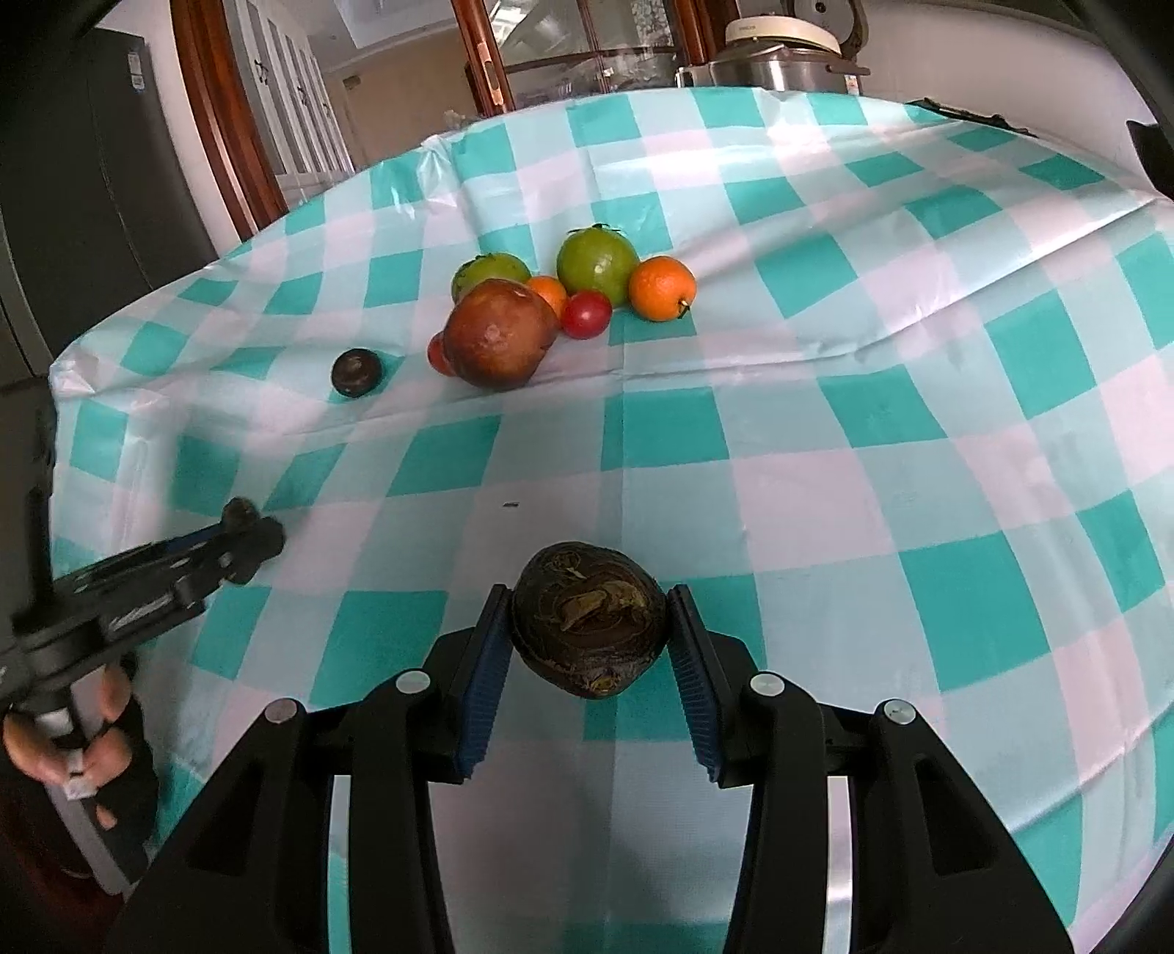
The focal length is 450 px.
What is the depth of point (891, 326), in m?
0.203
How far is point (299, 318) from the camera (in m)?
0.345
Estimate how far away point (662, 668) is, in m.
0.132
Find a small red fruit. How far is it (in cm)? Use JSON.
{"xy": [585, 316], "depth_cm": 27.6}
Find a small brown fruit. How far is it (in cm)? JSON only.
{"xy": [588, 614], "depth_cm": 10.3}
